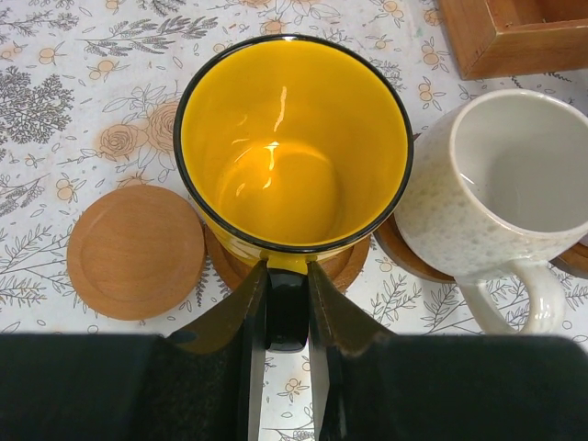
Operator: Please determine how far apart the spot at (51, 319) and the round brown wooden coaster @ (347, 265) are. (Unit: cm) Round it. Use a full sentence.
Robot: The Euclidean distance from the spot at (51, 319) to the round brown wooden coaster @ (347, 265) measures 19 cm.
Operator: how far away is the round brown wooden coaster @ (347, 265) from the camera in this shot
(Unit: cm) Round it. Use a full sentence.
Robot: In this image, the depth of the round brown wooden coaster @ (347, 265) is roughly 23 cm.
Operator: I need to know which of the glossy yellow ceramic mug @ (295, 147) and the speckled cream-white mug @ (501, 184) is farther from the camera. Use a full sentence.
Robot: Between the glossy yellow ceramic mug @ (295, 147) and the speckled cream-white mug @ (501, 184), the more distant from the lens is the speckled cream-white mug.
